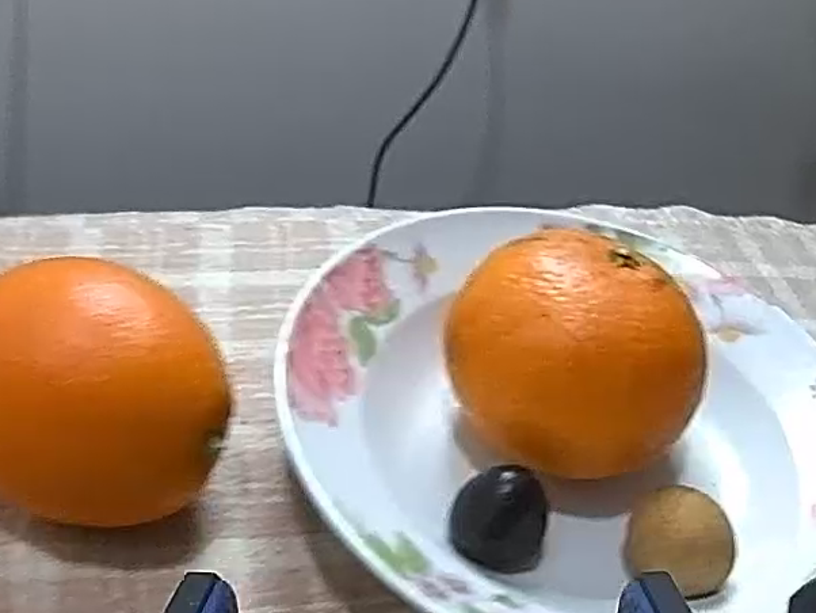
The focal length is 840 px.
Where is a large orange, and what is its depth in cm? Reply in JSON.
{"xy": [576, 351], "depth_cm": 20.0}
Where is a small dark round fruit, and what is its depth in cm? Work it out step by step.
Location: (500, 511)
Endpoints: (453, 506), (546, 528)
Size in the image = sqrt((546 - 453)^2 + (528 - 506)^2) = 96 px
Real size: about 2.4 cm
Distance = focal length * real size / size in the image = 840 * 2.4 / 96 = 21.0 cm
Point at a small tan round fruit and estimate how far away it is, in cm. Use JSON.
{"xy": [674, 529], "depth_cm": 19.9}
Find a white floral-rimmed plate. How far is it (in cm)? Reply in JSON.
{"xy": [780, 437], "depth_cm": 24.6}
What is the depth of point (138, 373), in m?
0.174
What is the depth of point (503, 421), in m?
0.211
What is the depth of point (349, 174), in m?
0.497
